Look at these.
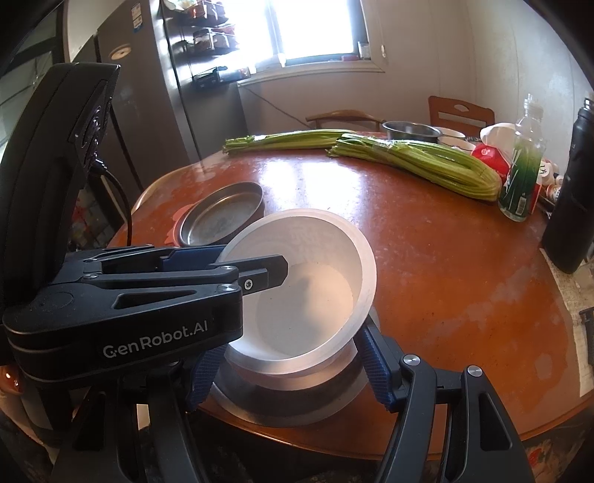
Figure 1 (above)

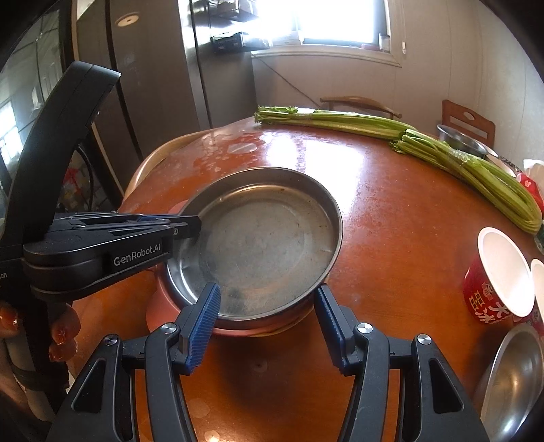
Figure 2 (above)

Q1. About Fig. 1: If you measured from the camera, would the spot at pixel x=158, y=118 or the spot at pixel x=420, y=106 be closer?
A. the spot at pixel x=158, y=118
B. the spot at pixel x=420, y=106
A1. A. the spot at pixel x=158, y=118

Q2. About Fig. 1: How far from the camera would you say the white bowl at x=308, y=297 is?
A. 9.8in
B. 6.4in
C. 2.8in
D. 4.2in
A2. B. 6.4in

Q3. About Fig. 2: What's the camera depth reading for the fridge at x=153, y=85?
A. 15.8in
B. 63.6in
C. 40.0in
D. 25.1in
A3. D. 25.1in

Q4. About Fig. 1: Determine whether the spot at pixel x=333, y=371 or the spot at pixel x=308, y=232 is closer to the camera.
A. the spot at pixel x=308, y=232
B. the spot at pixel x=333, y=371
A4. B. the spot at pixel x=333, y=371

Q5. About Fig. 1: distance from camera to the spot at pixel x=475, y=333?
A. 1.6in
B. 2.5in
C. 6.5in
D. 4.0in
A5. C. 6.5in

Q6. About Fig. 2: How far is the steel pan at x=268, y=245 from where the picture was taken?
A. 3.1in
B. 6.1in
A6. B. 6.1in

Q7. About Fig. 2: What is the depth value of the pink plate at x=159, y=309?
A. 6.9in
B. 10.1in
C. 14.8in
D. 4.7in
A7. D. 4.7in

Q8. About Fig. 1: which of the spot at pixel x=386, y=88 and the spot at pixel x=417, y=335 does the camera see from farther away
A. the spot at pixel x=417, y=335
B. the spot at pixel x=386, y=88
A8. B. the spot at pixel x=386, y=88

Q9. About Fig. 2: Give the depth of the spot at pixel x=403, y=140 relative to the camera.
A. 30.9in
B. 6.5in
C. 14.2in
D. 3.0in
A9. C. 14.2in

